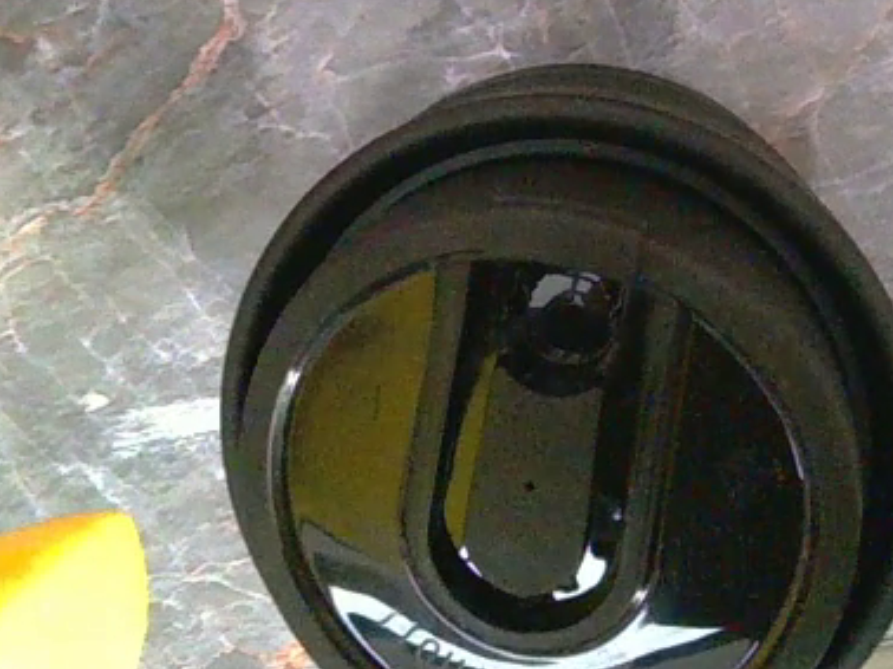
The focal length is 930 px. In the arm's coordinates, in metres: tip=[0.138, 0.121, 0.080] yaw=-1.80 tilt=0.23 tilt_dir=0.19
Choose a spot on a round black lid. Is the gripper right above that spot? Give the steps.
Round black lid: pixel (577, 414)
Going straight down, the gripper lands at: (544, 496)
Offset right in the image ~ 0.004 m
Offset up in the image ~ 0.010 m
Image right, in the arm's axes = (cos(yaw), sin(yaw)) = (cos(-1.80), sin(-1.80)) = (-0.227, -0.974)
Image up, in the arm's axes = (-sin(yaw), cos(yaw)) = (0.974, -0.227)
Move = offset right * image right + offset up * image up = 0.004 * (-0.227, -0.974) + 0.010 * (0.974, -0.227) = (0.009, -0.006) m
Goal = tip + move = (0.138, 0.121) + (0.009, -0.006) = (0.147, 0.115) m
Length of the move = sqrt(0.009**2 + (-0.006)**2) = 0.011 m
Lined up (within 0.02 m)? 0.011 < 0.02, so yes
